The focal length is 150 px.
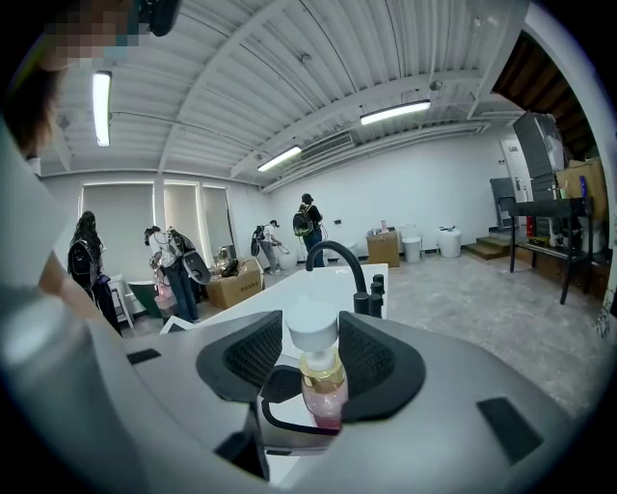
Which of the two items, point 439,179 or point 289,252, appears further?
point 289,252

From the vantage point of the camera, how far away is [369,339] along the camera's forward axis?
2.64 inches

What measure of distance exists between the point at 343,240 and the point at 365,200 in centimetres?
106.6

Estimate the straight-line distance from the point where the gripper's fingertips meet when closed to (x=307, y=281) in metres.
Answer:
1.088

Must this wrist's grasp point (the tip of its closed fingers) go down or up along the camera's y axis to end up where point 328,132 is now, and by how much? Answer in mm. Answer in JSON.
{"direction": "up", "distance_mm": 2217}

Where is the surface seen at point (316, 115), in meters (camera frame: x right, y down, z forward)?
(0.107, -1.998, 1.876)

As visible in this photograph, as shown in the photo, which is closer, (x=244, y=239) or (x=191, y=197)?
(x=191, y=197)

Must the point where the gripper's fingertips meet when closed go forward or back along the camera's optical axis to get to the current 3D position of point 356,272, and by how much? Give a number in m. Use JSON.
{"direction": "forward", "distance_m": 0.213}

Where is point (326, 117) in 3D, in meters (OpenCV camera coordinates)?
(0.253, -1.917, 1.835)

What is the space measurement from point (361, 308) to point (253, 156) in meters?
3.387

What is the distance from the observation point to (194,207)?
272.6 centimetres

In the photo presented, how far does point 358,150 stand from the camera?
2.733m

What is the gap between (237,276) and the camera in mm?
1974

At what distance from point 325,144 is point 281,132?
3.088 feet

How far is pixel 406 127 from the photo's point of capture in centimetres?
229.2

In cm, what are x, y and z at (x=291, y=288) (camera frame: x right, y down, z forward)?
(-13.5, 35.0, 104.2)

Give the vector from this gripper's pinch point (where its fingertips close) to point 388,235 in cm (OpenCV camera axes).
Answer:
(136.4, -15.3, 224.7)

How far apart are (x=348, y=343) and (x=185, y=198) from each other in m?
3.841

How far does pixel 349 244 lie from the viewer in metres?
3.083

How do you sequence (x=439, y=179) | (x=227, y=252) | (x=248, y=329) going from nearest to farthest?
(x=248, y=329)
(x=439, y=179)
(x=227, y=252)

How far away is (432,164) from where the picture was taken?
7.429 feet

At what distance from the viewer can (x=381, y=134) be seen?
2.619 metres

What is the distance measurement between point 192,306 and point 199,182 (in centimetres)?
270.8

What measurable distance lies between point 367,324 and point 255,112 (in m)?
2.689

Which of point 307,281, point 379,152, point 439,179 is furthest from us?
point 379,152

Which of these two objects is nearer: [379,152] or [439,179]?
[439,179]

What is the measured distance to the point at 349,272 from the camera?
3.143 feet
